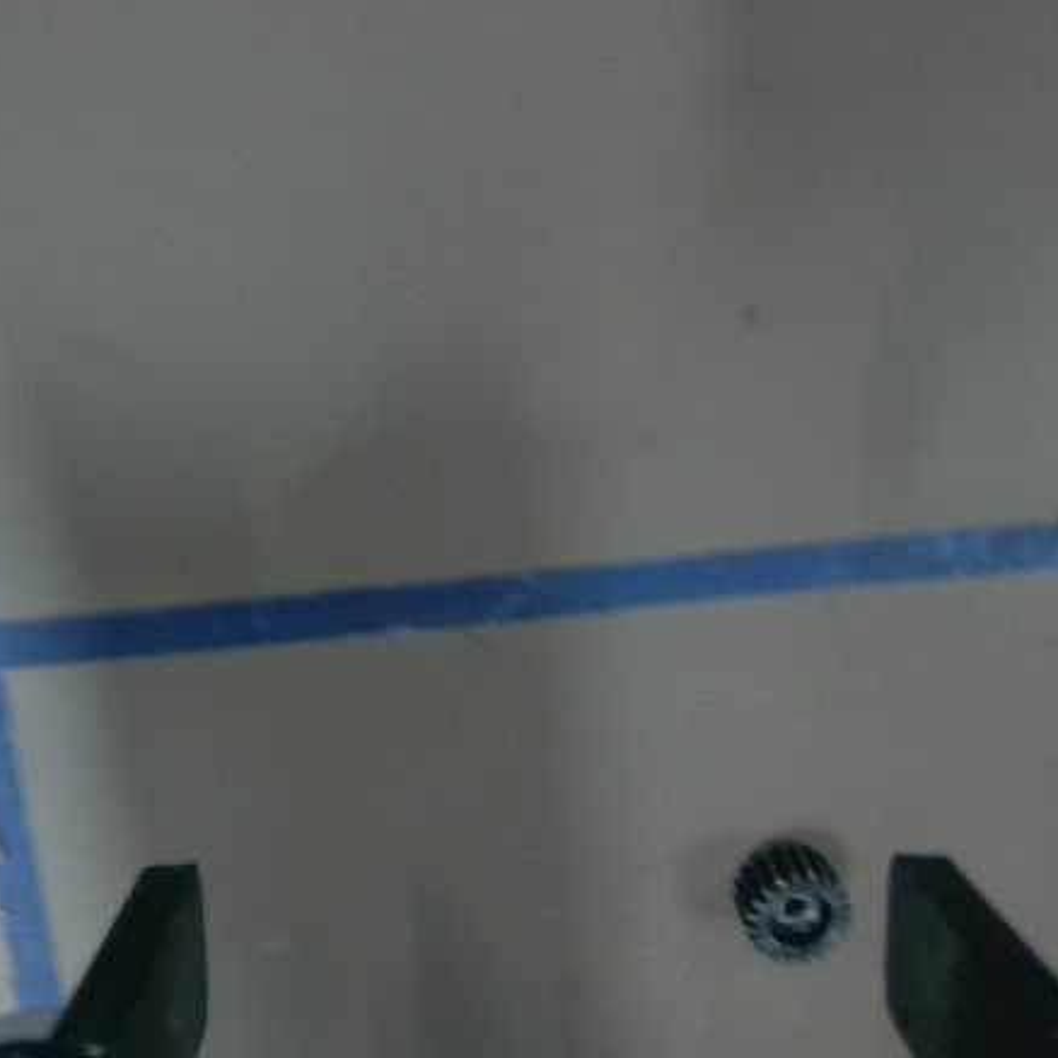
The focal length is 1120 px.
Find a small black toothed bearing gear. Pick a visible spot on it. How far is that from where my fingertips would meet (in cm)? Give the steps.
Where the fingertips would meet: at (537, 883), depth ≈ 16.0 cm
Small black toothed bearing gear: at (791, 899), depth ≈ 22.2 cm
Forward = object depth - fingertip depth = 22.2 - 16.0 = 6.2 cm
Right of the fingertips ≈ 5.5 cm
Down from the fingertips ≈ 2.6 cm
Total distance = √(forward² + right² + down²) = √(6.2² + 5.5² + 2.6²) = 8.7 cm
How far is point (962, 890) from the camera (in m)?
0.133
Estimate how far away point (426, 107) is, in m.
0.179
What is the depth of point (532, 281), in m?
0.188
